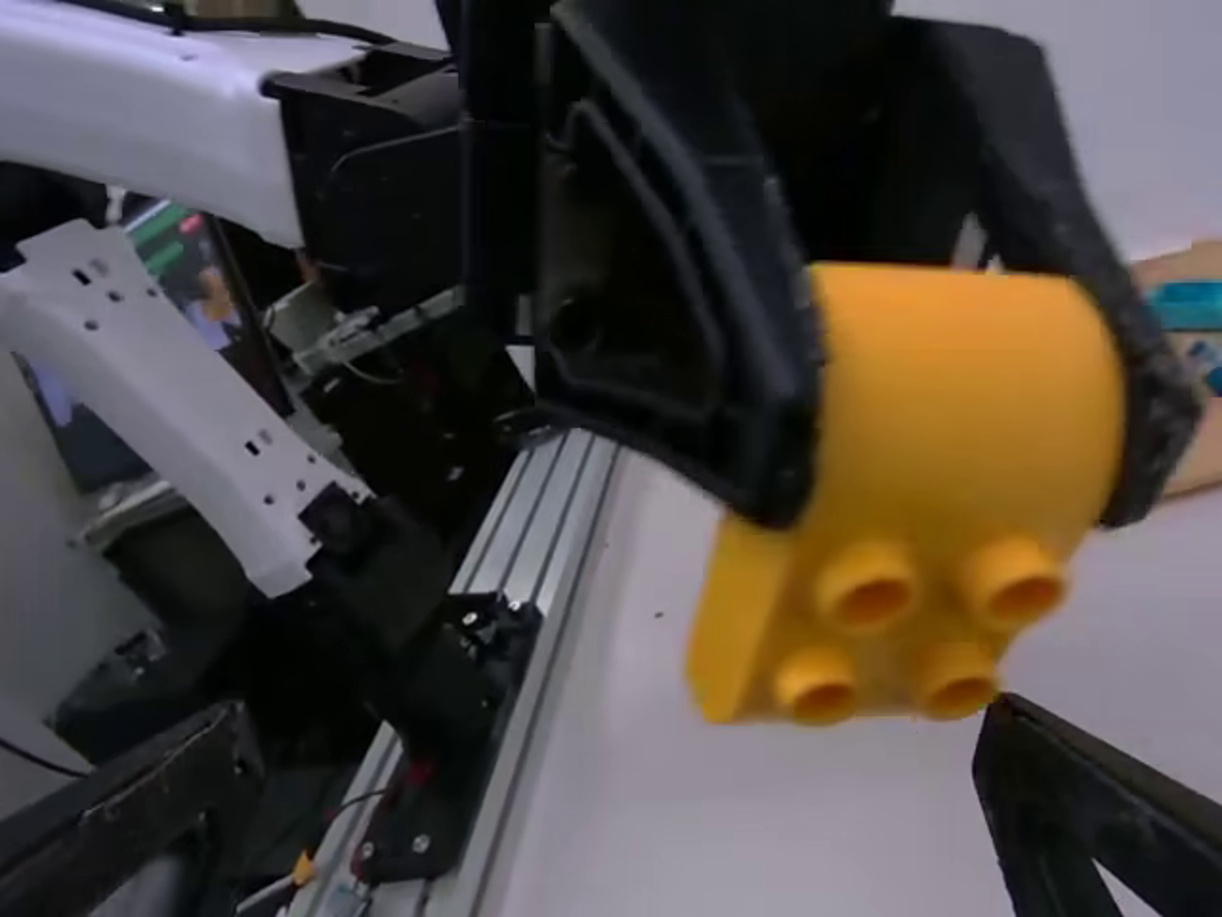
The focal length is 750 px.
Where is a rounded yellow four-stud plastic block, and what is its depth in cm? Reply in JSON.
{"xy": [974, 419], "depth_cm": 6.7}
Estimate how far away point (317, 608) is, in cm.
38.4
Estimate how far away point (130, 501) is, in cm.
188.3
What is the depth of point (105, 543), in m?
1.990
